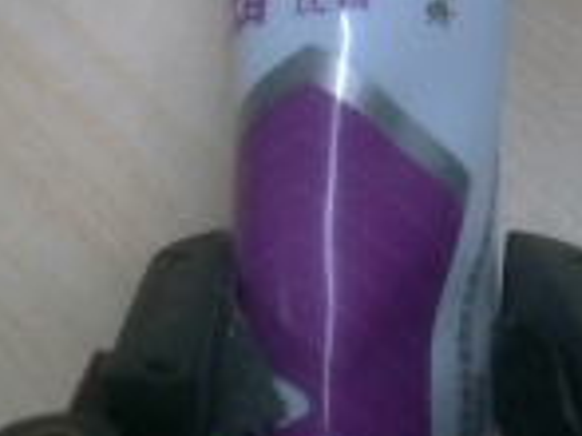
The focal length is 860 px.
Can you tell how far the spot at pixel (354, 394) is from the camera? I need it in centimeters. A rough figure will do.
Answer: About 8 cm
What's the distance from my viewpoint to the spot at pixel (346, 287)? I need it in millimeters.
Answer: About 77 mm
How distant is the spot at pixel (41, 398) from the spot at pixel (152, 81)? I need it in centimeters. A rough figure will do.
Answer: About 5 cm
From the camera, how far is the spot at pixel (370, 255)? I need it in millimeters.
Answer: About 78 mm
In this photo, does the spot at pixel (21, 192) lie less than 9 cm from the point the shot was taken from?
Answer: No
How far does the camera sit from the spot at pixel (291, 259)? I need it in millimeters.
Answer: About 78 mm
